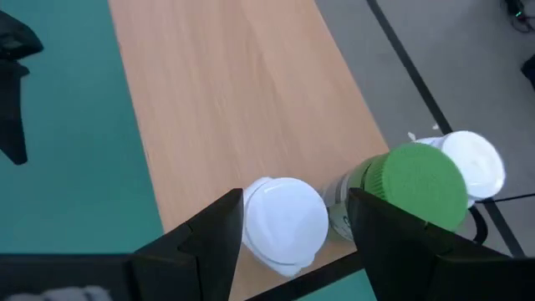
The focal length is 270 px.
Compared with the jaws, is the green cap @ (413, 175) on the left or the right?
Right
How far am I from the white cap @ (287, 220), measured at the fingertips?
0.8 inches
How far in front of the tool tip does the green cap @ (413, 175) sit along the approach axis, ignoring sideways offset?
0.8 inches
